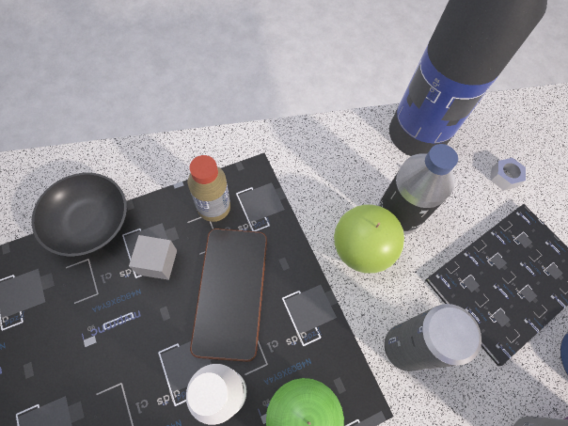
| lens-to-nut seen at (512, 169) distance | 577mm |
| range delta pixel (494, 97) minus pixel (10, 328) | 173mm |
| viewer distance to the bottle seen at (420, 186) | 436mm |
| dist the cube seen at (153, 257) to the bottle seen at (420, 186) | 312mm |
| more remote of the cube seen at (153, 257) and the can seen at (433, 339) | the cube |
| range to pixel (77, 243) | 506mm |
| nearer the camera, pixel (544, 288) or pixel (527, 424) | pixel (527, 424) |
| pixel (432, 69) distance from viewpoint | 458mm |
